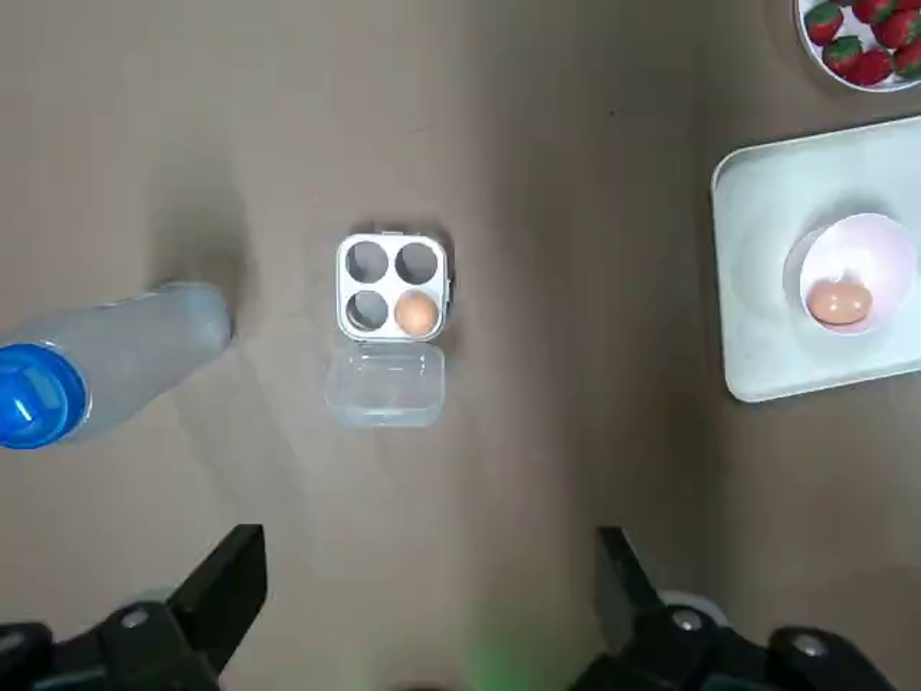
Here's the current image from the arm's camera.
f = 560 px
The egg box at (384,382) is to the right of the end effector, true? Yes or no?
no
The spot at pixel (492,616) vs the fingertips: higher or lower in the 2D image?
In the 2D image, the spot at pixel (492,616) appears lower than the fingertips.
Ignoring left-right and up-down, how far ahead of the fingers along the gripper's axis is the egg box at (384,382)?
Around 35.4 centimetres forward.
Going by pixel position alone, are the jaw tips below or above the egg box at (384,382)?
The jaw tips appear below the egg box at (384,382) in the shot.
